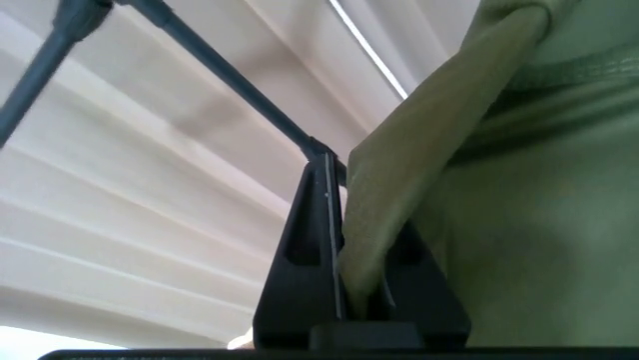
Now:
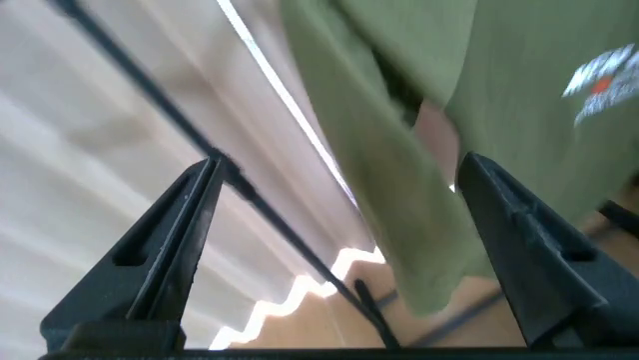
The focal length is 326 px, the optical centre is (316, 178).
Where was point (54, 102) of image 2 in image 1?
[160, 94]
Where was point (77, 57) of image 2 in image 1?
[173, 48]
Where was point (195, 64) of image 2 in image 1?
[280, 37]
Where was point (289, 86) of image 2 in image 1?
[381, 46]
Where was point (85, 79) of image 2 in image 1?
[182, 68]
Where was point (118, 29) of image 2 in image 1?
[205, 12]
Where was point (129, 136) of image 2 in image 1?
[226, 118]
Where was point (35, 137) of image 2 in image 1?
[150, 127]
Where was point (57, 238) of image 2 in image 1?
[179, 210]
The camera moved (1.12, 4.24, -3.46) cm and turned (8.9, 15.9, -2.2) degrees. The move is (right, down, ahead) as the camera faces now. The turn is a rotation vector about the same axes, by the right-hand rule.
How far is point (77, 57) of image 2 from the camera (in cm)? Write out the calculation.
Match in image 1: (173, 48)
Lens distortion: small
Corrected for the turn = (173, 48) rotated by (-8.9, -15.9, 2.2) degrees = (64, 79)
Shift in y = 79 - 57 = 22 px
Pixels from centre = 79 - 178 = -99 px
Depth = (focal length × move down - pixels from centre × move ahead) / shift = (326 × 4.24 - (-99) × (-3.46)) / 22 = (1382.24 - 342.54) / 22 = 1039.7 / 22 = 47.3 cm
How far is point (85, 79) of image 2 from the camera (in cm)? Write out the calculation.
Match in image 1: (182, 68)
Lens distortion: small
Corrected for the turn = (182, 68) rotated by (-8.9, -15.9, 2.2) degrees = (73, 101)
Shift in y = 101 - 79 = 22 px
Pixels from centre = 101 - 178 = -77 px
Depth = (focal length × move down - pixels from centre × move ahead) / shift = (326 × 4.24 - (-77) × (-3.46)) / 22 = (1382.24 - 266.42) / 22 = 1115.82 / 22 = 50.7 cm
